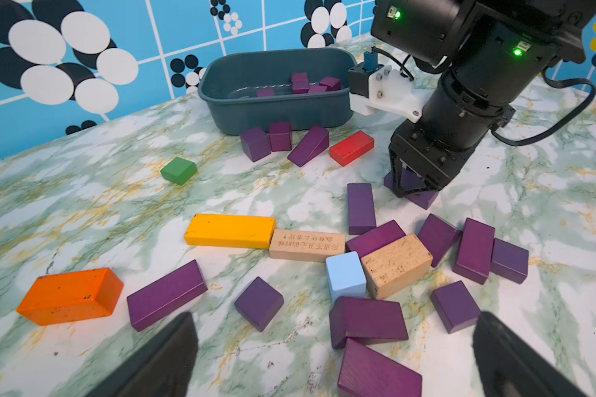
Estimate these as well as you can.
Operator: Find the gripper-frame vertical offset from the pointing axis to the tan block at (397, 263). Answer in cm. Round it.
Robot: The up/down move of the end effector in its own frame that lines it up with the tan block at (397, 263) is 10 centimetres down.
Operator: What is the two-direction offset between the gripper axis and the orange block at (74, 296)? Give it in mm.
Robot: Aligning the claw with the orange block at (74, 296) in the gripper frame takes 211 millimetres left and 108 millimetres down.
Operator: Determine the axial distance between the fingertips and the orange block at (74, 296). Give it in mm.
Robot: Looks like 101 millimetres.
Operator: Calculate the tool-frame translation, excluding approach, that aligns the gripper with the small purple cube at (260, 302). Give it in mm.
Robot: It's 59 millimetres left and 122 millimetres down in the gripper's frame.
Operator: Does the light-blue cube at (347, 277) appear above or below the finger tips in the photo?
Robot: In the photo, the light-blue cube at (347, 277) is above the finger tips.
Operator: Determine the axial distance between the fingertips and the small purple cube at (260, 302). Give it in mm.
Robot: Looks like 107 millimetres.
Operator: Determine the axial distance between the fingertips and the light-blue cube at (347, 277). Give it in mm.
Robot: Looks like 115 millimetres.
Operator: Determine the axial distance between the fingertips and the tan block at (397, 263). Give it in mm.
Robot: Looks like 127 millimetres.
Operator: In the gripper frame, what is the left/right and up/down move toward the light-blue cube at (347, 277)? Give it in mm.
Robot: To center the light-blue cube at (347, 277) on the tool axis, the gripper moves 16 millimetres right and 102 millimetres down.
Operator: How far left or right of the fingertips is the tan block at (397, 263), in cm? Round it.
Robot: My estimate is 6 centimetres right.
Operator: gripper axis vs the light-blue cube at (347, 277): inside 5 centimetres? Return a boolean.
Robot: false
